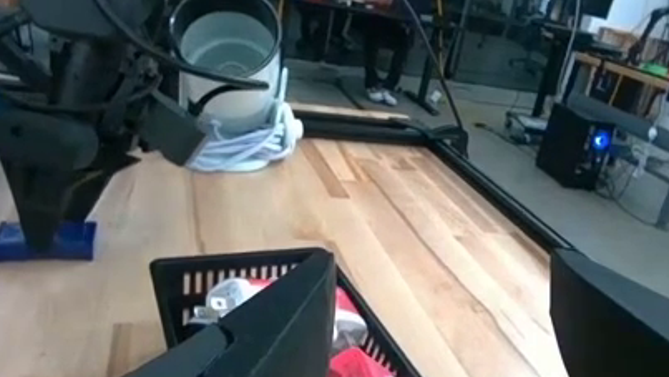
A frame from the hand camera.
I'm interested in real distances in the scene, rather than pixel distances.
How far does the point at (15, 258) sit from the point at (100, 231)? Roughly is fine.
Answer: 7 cm
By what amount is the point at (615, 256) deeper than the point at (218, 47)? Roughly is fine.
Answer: 178 cm
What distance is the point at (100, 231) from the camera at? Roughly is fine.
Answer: 47 cm
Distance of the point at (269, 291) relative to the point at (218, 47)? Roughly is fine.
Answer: 57 cm
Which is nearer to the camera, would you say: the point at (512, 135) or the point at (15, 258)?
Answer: the point at (15, 258)
